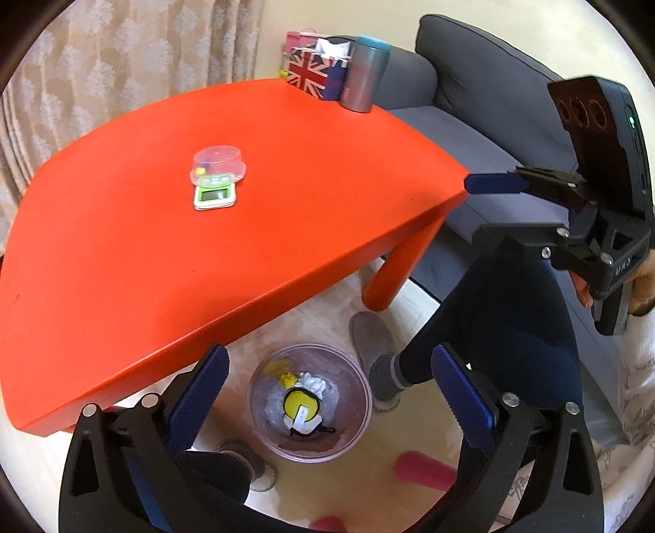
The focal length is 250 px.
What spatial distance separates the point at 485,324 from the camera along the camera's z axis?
0.28m

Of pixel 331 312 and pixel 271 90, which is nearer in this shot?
pixel 271 90

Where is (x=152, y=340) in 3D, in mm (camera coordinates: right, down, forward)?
(-122, 43, 137)

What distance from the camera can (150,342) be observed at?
0.14 meters

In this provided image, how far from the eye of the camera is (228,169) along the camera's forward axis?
22.6 centimetres

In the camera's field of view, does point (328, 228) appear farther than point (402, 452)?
No

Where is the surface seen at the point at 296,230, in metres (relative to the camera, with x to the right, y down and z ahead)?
(-0.029, -0.041, 0.214)

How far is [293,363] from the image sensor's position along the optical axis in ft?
1.76

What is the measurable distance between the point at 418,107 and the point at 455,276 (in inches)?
23.39

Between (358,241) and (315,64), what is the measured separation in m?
0.42

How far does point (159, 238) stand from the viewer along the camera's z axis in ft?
0.59

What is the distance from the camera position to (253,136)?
11.44 inches

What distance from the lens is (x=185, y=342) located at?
0.480 ft

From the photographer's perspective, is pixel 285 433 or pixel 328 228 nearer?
pixel 328 228

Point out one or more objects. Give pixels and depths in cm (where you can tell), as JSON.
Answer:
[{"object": "white USB stick", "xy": [302, 415], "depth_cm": 47.1}, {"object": "clear bin", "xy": [266, 427]}, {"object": "Union Jack box", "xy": [313, 77], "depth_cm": 39.1}, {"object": "grey tumbler", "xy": [365, 74], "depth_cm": 34.2}, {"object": "grey sofa", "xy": [483, 107], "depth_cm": 64.2}, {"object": "clear plastic lid", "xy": [218, 163]}]

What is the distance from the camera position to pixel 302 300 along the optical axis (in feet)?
0.71

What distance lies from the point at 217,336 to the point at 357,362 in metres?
0.53

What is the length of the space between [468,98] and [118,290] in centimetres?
109.6
